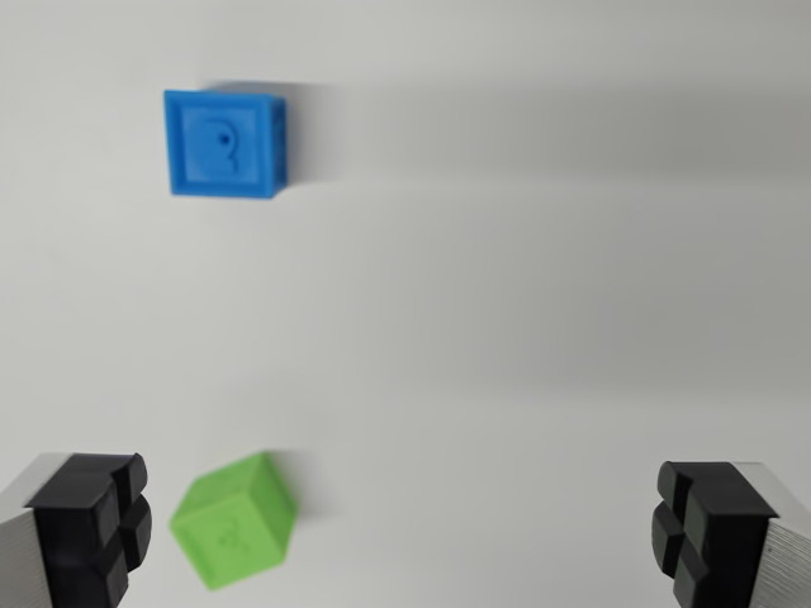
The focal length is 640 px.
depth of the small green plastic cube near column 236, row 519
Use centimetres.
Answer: 39.9 cm
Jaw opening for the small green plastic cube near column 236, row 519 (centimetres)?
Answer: 7.8 cm
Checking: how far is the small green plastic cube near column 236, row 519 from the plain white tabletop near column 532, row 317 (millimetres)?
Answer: 227 mm
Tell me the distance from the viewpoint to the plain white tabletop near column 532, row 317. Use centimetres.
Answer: 42.2 cm
